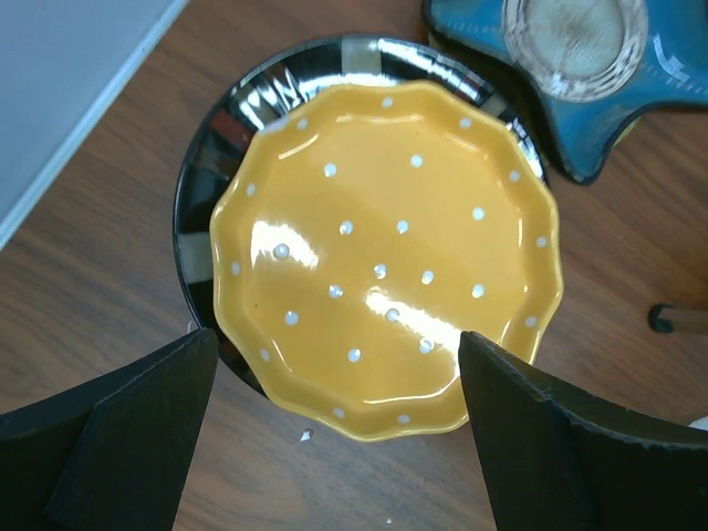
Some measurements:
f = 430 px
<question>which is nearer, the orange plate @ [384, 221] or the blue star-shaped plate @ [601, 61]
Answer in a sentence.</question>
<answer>Between the orange plate @ [384, 221] and the blue star-shaped plate @ [601, 61], the one more in the foreground is the orange plate.</answer>
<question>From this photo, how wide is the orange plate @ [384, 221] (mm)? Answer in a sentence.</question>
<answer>The orange plate @ [384, 221] measures 189 millimetres across.</answer>
